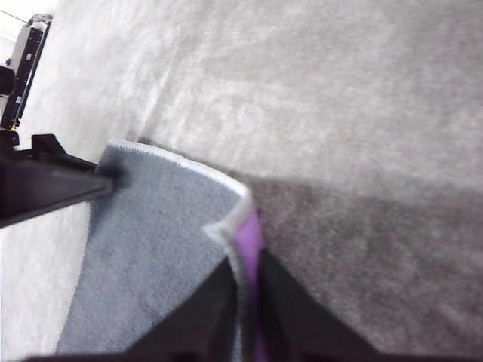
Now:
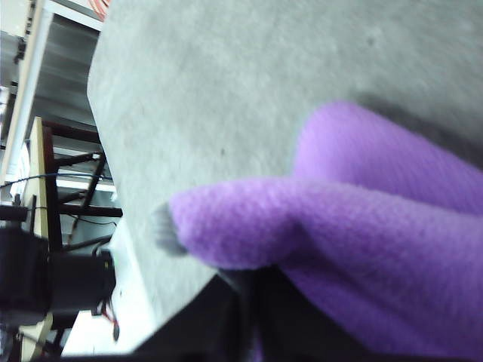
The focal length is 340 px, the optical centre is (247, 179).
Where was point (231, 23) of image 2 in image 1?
[43, 243]
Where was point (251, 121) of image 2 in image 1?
[45, 314]
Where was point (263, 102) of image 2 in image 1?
[50, 301]
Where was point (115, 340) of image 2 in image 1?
out of view
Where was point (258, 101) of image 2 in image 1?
[48, 300]
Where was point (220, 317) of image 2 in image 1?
on the gripper
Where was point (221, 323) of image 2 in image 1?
on the gripper
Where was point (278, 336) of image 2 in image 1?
on the gripper
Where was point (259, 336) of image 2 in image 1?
on the gripper
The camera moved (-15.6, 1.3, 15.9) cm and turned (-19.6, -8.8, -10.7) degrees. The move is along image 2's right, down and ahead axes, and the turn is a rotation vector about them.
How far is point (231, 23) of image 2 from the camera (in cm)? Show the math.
Same point in image 1: (43, 243)
Lens distortion: small
With the camera's turn undone = (43, 243) rotated by (19.6, 8.8, 10.7) degrees = (109, 93)
Disparity in x = 109 - 231 = -122 px
Pixels from centre = 109 - 247 = -138 px
Depth = (focal length · move right - pixels from centre · move ahead) / disparity = (340 · (-15.6) - (-138) · 15.9) / (-122) = (-5304 - (-2194.2)) / (-122) = -3109.8 / (-122) = 25.5 cm
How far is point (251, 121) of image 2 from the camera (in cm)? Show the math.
Same point in image 1: (45, 314)
Lens distortion: small
With the camera's turn undone = (45, 314) rotated by (19.6, 8.8, 10.7) degrees = (110, 157)
Disparity in x = 110 - 251 = -141 px
Pixels from centre = 110 - 247 = -137 px
Depth = (focal length · move right - pixels from centre · move ahead) / disparity = (340 · (-15.6) - (-137) · 15.9) / (-141) = (-5304 - (-2178.3)) / (-141) = -3125.7 / (-141) = 22.2 cm
